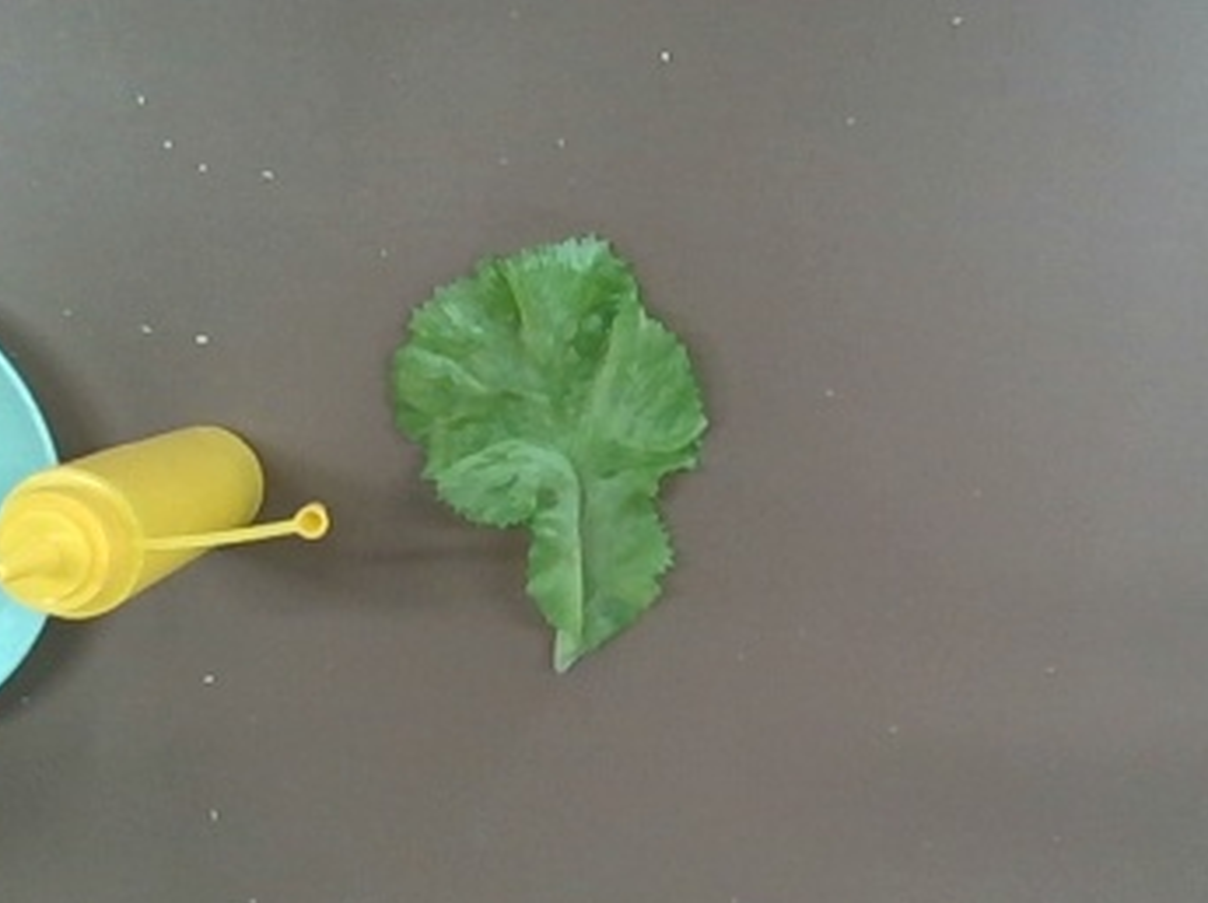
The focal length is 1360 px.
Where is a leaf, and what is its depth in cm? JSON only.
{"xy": [544, 397], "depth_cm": 53.8}
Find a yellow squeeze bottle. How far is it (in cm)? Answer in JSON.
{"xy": [85, 533], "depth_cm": 40.7}
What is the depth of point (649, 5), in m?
0.523
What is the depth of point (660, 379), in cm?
53.4
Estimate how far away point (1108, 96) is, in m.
0.526
